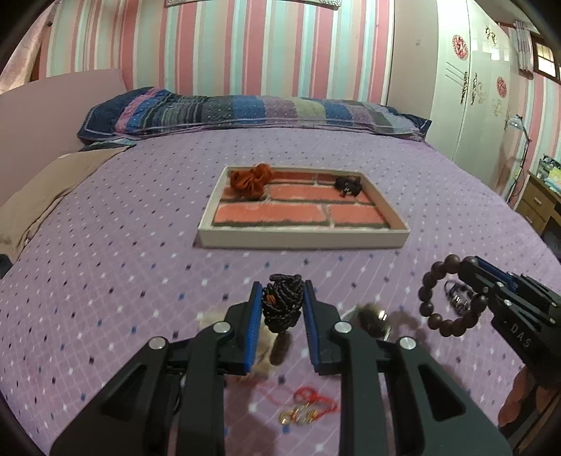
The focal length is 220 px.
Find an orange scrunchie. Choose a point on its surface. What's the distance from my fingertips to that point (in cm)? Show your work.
Where the fingertips would meet: at (280, 286), depth ≈ 13.1 cm
Orange scrunchie: at (250, 182), depth ≈ 40.8 cm
Ahead = object depth - fingertip depth = 40.8 - 13.1 = 27.7 cm
Right of the fingertips ≈ -5.9 cm
Down from the fingertips ≈ -12.6 cm
Total distance = √(ahead² + right² + down²) = √(27.7² + (-5.9)² + (-12.6)²) = 31.0 cm
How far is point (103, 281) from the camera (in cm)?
22.0
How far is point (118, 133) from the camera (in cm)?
83.7
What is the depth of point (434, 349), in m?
0.18
